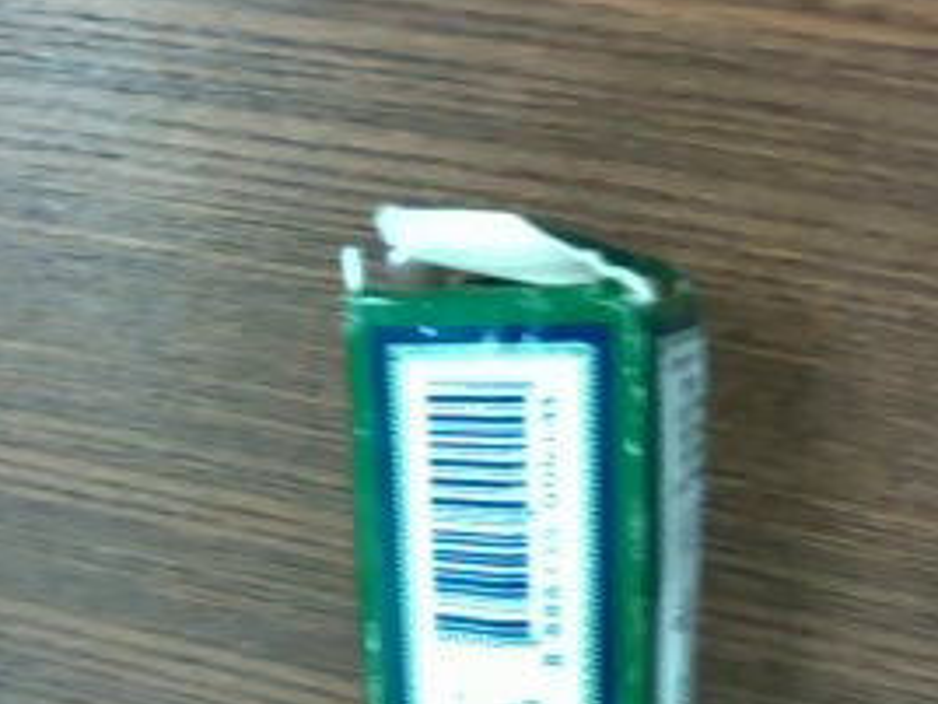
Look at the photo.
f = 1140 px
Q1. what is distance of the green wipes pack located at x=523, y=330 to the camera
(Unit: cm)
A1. 9.3 centimeters

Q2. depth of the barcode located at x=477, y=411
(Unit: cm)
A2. 9.4 centimeters

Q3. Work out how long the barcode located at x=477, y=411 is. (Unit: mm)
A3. 22 millimeters

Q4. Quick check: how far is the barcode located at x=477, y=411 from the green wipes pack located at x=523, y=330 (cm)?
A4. 0.8 centimeters

